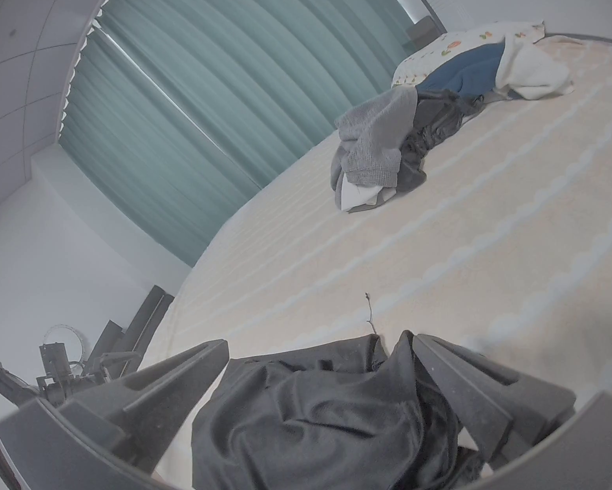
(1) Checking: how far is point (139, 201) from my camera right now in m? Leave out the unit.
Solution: 1.88
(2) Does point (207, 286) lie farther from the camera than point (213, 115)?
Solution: No
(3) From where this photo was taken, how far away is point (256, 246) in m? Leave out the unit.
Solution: 0.60
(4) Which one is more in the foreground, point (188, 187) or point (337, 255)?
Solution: point (337, 255)
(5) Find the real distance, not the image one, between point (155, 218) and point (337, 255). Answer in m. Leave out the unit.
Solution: 2.48
